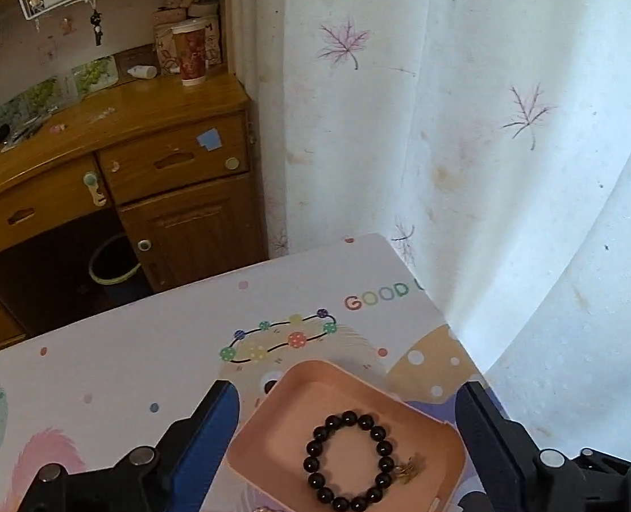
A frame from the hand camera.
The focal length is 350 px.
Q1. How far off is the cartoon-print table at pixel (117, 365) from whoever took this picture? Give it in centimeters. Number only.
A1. 34.0

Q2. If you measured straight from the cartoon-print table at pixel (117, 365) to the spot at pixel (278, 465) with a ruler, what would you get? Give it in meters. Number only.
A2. 0.216

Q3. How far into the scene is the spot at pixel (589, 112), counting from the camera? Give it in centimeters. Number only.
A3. 18.9

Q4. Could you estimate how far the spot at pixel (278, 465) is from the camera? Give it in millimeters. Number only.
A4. 271

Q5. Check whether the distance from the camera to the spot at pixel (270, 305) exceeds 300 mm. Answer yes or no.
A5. yes

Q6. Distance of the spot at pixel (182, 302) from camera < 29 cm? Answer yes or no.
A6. no

